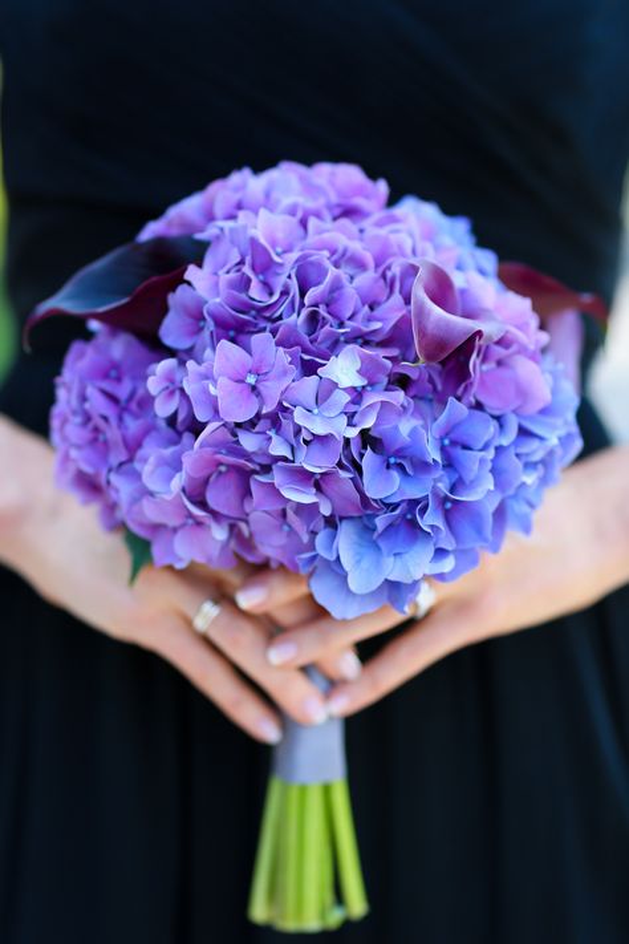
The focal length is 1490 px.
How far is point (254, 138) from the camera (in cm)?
69.9
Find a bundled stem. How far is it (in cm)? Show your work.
Pixel: (307, 859)
Edge pixels: (305, 931), (308, 784)
Apparent size = sqrt((308 - 305)^2 + (931 - 784)^2) = 147 px
Actual size: about 6.6 cm
Distance = focal length * actual size / apparent size = 1490 * 6.6 / 147 = 66.9 cm
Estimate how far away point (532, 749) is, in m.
0.691
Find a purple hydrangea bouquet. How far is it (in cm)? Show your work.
Pixel: (315, 428)
Edge pixels: (304, 167), (325, 927)
Apparent size = sqrt((325 - 304)^2 + (927 - 167)^2) = 760 px
Actual size: about 28.6 cm
Distance = focal length * actual size / apparent size = 1490 * 28.6 / 760 = 56.1 cm
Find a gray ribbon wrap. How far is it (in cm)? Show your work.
Pixel: (312, 748)
Edge pixels: (303, 782), (328, 681)
Apparent size = sqrt((328 - 303)^2 + (782 - 681)^2) = 104 px
Actual size: about 4.5 cm
Distance = focal length * actual size / apparent size = 1490 * 4.5 / 104 = 64.5 cm
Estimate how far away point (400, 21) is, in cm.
67.9
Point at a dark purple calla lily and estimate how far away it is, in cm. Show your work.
Pixel: (125, 286)
Edge pixels: (25, 328), (206, 248)
Apparent size = sqrt((206 - 25)^2 + (328 - 248)^2) = 198 px
Actual size: about 7.8 cm
Distance = focal length * actual size / apparent size = 1490 * 7.8 / 198 = 58.7 cm
